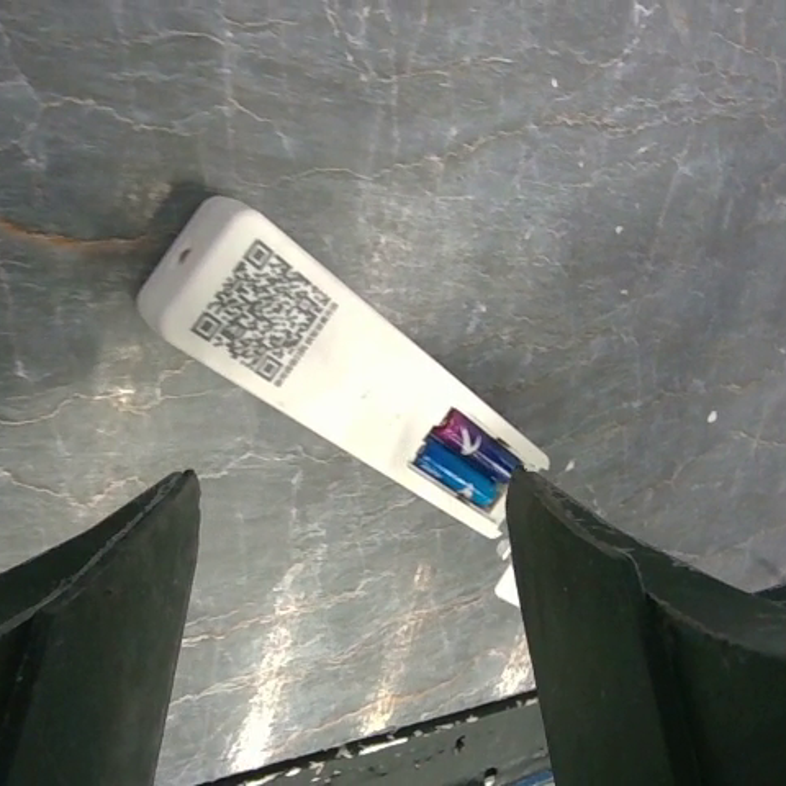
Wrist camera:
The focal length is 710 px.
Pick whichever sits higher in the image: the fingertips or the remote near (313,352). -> the remote near (313,352)
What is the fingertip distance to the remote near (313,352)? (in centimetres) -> about 4.1 cm
